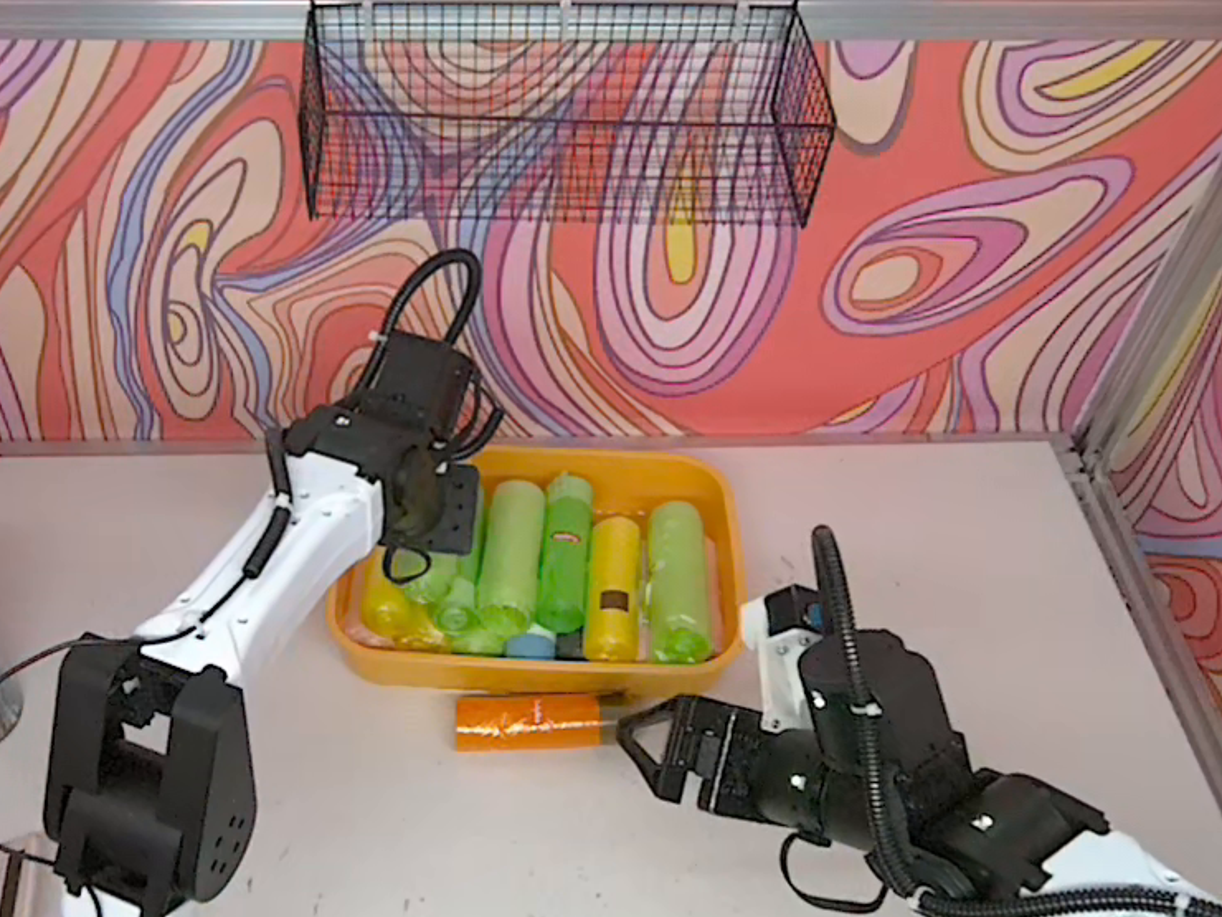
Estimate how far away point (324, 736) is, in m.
1.030
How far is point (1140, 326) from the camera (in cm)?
117.1
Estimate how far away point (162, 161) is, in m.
1.027
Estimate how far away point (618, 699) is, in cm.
99.3
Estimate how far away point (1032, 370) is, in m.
1.213
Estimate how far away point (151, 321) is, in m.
1.151
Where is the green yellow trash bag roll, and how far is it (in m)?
(613, 620), 0.990 m
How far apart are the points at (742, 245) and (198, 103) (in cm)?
49.1
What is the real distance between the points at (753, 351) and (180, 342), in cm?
55.6
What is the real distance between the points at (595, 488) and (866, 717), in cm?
52.4
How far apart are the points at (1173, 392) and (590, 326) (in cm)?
55.5
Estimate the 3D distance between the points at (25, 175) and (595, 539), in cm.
57.6
